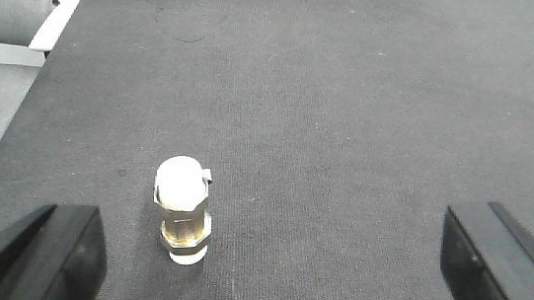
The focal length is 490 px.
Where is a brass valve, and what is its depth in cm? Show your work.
Pixel: (180, 194)
Endpoints: (160, 210), (206, 210)
Apparent size = 206 - 160 = 46 px
Actual size: about 3.5 cm
Distance = focal length * actual size / apparent size = 490 * 3.5 / 46 = 37.3 cm
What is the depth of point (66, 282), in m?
0.089
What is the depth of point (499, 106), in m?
0.596
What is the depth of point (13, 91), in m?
1.069
